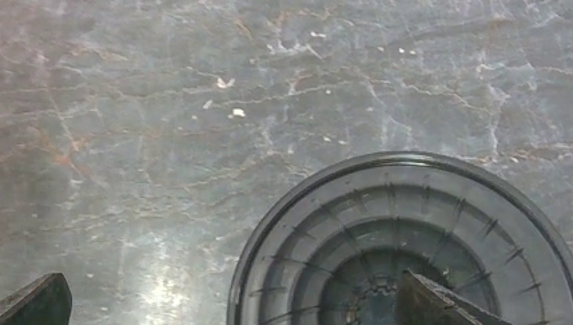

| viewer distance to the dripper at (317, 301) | 0.199 m |
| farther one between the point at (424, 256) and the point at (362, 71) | The point at (362, 71) |
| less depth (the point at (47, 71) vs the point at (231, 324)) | The point at (231, 324) |
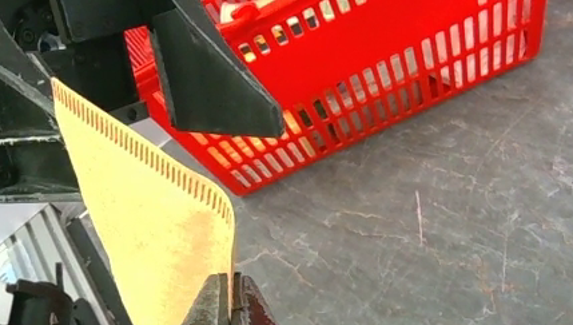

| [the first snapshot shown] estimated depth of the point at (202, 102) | 0.412 m |
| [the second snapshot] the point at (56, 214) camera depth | 0.832 m |
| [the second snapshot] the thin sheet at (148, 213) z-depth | 0.150 m |
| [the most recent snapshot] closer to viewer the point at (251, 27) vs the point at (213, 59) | The point at (213, 59) |
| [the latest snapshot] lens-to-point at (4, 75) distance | 0.195 m |
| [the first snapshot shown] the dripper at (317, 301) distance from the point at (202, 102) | 0.243 m |
